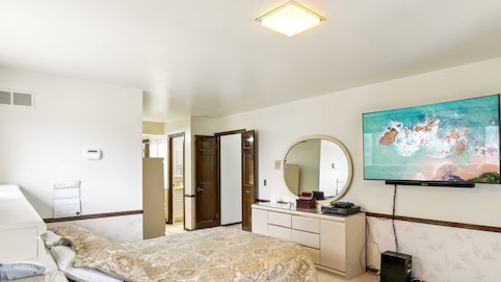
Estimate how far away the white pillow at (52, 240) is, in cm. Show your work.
Opposite edges: (41, 239), (62, 239)
Actual span ≈ 15.0 cm
Apparent span = 62 - 41 = 21 px
Focal length ≈ 290 px
Depth = focal length * actual span / apparent span = 290 * 15.0 / 21 = 207.1 cm
